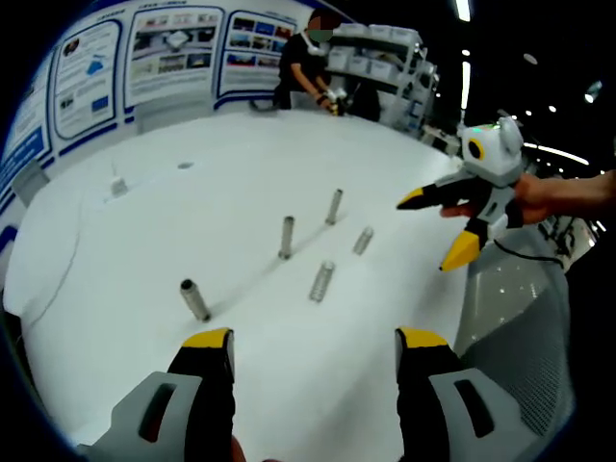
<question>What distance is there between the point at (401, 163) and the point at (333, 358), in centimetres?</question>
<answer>72.0 cm.</answer>
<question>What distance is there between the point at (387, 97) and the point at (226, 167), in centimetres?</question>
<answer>237.3 cm.</answer>
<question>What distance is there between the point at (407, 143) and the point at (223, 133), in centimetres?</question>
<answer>104.3 cm.</answer>
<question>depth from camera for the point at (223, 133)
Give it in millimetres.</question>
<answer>605 mm.</answer>
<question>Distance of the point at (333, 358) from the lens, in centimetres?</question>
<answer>16.6 cm.</answer>
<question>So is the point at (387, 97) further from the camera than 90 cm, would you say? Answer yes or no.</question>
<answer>Yes.</answer>
